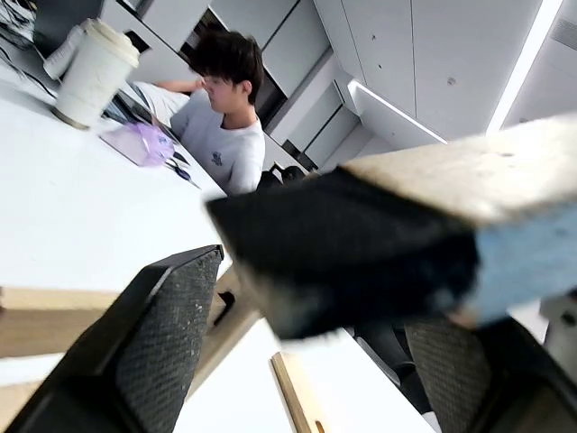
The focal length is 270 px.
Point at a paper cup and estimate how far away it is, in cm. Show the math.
Pixel: (91, 72)
Endpoints: (79, 128), (116, 30)
Span in the image = sqrt((116 - 79)^2 + (128 - 30)^2) = 105 px
Physical span: about 18.5 cm
Depth = focal length * physical span / span in the image = 270 * 18.5 / 105 = 47.6 cm
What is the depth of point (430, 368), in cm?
7.2
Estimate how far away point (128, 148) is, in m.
0.557
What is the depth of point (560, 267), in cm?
6.5
